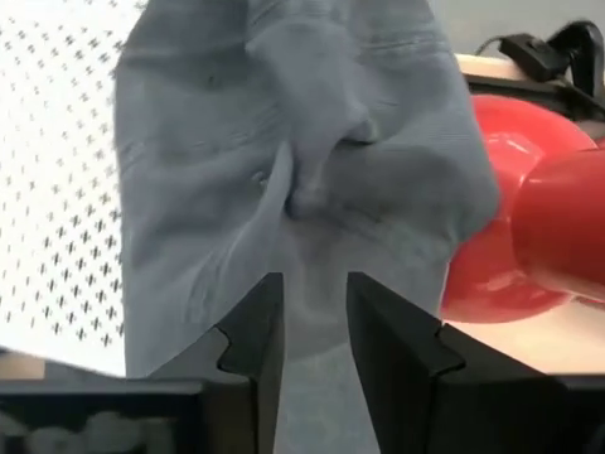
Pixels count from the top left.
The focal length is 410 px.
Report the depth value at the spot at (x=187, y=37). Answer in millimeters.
The spot at (x=187, y=37) lies at roughly 189 mm from the camera.

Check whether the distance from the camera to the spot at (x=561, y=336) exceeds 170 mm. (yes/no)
yes

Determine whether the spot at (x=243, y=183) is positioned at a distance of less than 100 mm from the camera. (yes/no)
no

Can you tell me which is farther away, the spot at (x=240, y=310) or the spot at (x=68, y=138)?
Comparing how far the spot at (x=240, y=310) and the spot at (x=68, y=138) are from the camera, the farther is the spot at (x=68, y=138).

